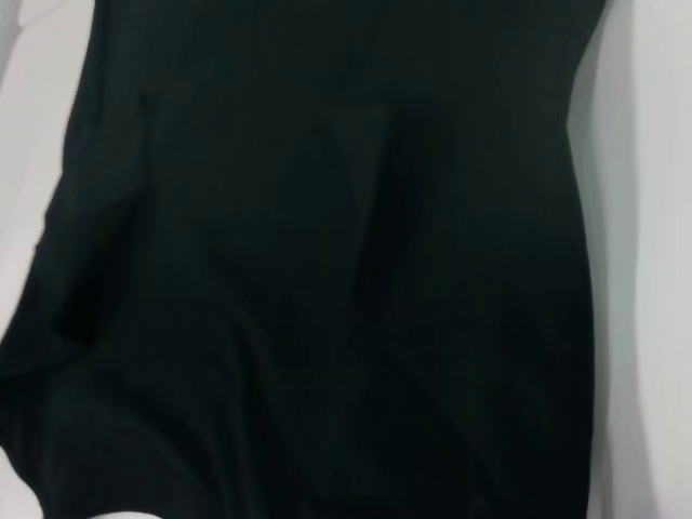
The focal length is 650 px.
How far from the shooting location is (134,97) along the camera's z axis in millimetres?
514

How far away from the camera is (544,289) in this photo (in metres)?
0.26

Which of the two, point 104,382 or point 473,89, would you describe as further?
point 104,382

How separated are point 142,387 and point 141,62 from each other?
266 millimetres

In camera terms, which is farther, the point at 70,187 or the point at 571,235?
the point at 70,187

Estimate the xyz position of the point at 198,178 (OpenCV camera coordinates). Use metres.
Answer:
(-0.100, -0.054, 0.428)

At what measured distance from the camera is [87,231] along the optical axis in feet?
1.60

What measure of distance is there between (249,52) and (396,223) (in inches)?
7.54

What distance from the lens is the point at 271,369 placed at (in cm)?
33.5

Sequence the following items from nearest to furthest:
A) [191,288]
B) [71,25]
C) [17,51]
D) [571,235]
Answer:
[571,235]
[191,288]
[71,25]
[17,51]

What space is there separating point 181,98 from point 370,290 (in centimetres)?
25.1

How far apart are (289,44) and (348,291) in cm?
17.4

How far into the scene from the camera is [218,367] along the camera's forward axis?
36.6 cm

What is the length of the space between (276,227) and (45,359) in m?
0.24

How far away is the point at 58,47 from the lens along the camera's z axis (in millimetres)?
660

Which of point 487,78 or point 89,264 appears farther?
point 89,264

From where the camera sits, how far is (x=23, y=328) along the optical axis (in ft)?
1.69

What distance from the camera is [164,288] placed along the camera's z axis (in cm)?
42.5

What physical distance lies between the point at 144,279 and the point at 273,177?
132 millimetres

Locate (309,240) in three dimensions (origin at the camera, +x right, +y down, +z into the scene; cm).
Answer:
(-2.2, -1.1, 34.0)

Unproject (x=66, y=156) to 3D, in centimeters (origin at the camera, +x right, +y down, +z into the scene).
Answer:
(-23.9, -8.8, 55.3)

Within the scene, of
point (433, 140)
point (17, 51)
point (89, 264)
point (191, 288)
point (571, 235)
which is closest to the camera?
point (571, 235)

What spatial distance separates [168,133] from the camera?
0.47m
